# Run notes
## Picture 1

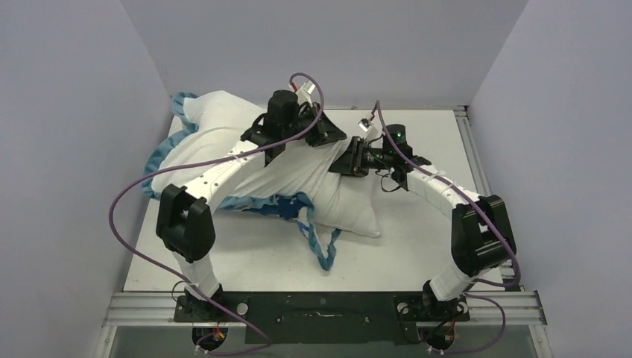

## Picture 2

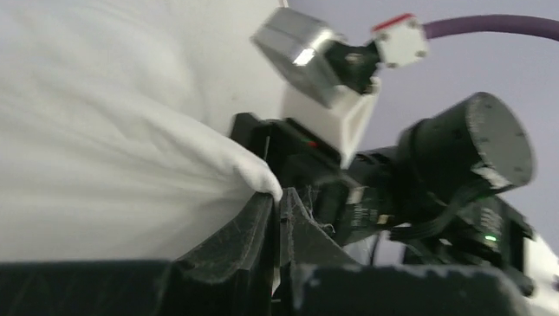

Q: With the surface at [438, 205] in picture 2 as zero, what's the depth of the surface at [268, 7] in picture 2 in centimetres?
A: It's 37.6 centimetres deeper.
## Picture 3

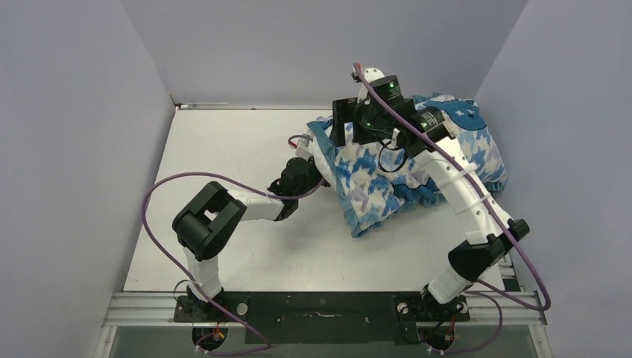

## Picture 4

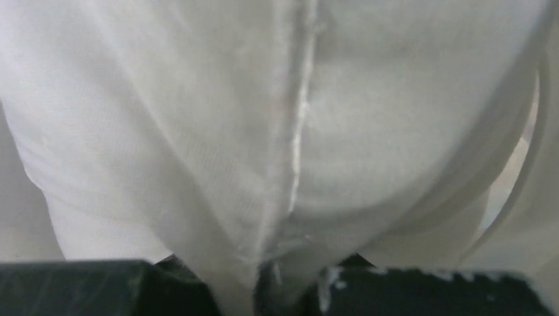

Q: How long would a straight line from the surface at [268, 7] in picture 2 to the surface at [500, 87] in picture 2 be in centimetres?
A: Roughly 38.9 centimetres.
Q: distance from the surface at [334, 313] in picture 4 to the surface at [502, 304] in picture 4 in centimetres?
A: Just about 1.4 centimetres.
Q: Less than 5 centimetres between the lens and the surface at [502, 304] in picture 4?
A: yes
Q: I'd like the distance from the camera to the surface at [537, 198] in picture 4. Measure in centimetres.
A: I'd say 16.4 centimetres.
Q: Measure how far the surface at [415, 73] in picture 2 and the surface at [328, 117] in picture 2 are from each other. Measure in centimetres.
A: 50.8 centimetres or so.
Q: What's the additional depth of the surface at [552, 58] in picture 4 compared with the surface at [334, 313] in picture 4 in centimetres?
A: 12.8 centimetres, approximately.
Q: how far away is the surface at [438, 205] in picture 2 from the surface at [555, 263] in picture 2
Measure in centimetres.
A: Somewhere around 16.0 centimetres.
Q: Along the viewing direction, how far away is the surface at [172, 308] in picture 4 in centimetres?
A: 4.0 centimetres from the camera.
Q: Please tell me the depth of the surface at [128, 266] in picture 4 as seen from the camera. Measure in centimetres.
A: About 3.4 centimetres.
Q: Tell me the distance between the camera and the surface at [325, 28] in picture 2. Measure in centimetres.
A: Roughly 15.9 centimetres from the viewpoint.
